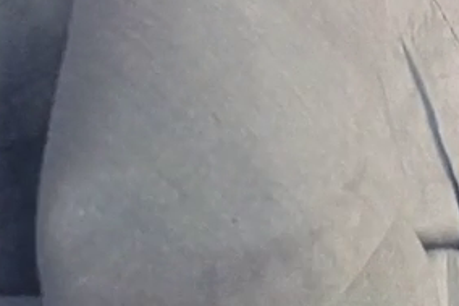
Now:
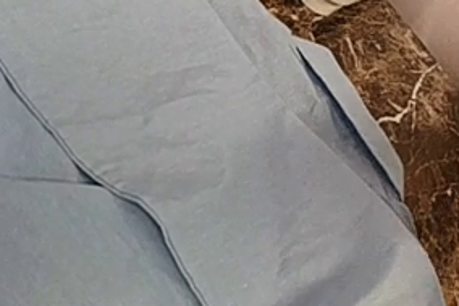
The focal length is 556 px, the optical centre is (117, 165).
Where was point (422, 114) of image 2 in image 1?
out of view
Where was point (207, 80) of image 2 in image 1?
out of view
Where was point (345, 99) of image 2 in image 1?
out of view
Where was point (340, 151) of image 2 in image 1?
out of view
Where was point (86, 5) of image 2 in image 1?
out of view
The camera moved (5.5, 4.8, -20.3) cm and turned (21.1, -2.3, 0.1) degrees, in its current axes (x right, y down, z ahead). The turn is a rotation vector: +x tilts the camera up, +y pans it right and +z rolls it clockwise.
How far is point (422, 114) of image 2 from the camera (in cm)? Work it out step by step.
Same point in image 1: out of view, so can't triangulate
Estimated depth ≈ 48.8 cm
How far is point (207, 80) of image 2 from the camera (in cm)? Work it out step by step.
Same point in image 1: out of view, so can't triangulate
Estimated depth ≈ 37.8 cm
